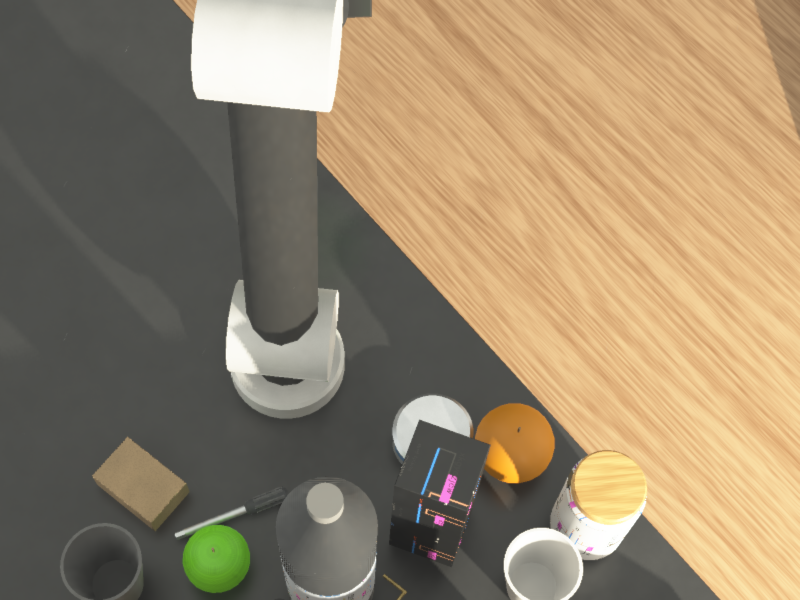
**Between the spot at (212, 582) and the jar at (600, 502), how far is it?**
approx. 0.39 m

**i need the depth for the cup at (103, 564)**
approx. 1.38 m

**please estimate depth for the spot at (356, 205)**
approx. 1.56 m

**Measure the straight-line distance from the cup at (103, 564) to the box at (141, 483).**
approx. 0.09 m

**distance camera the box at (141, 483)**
approx. 1.38 m

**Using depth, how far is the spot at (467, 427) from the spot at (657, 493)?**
approx. 0.74 m

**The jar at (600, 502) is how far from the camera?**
approx. 1.27 m

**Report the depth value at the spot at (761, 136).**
approx. 2.33 m

